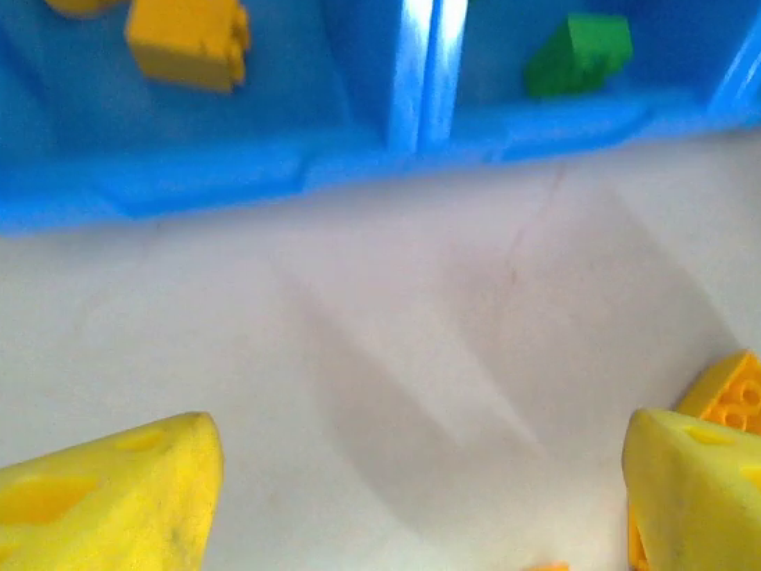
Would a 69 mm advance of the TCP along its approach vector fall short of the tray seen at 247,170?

Yes.

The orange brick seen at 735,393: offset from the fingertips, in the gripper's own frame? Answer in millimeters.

Right: 152 mm, then down: 109 mm, then forward: 134 mm.

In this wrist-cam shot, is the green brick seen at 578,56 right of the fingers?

Yes.

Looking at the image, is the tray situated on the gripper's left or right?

Left.

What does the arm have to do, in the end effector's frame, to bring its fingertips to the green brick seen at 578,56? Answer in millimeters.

Right: 72 mm, then up: 39 mm, then forward: 189 mm.

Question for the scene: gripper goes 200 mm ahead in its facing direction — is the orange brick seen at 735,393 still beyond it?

No.

